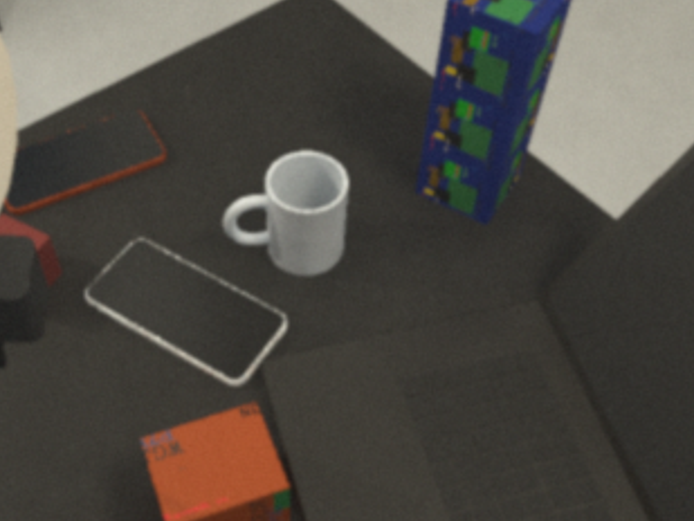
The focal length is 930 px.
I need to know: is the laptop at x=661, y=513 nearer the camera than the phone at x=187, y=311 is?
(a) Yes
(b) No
a
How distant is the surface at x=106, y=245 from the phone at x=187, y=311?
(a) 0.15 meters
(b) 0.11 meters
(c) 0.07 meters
b
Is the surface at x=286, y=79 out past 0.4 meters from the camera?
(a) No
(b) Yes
b
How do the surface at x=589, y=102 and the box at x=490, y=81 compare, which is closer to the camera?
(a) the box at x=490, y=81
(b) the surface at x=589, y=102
a
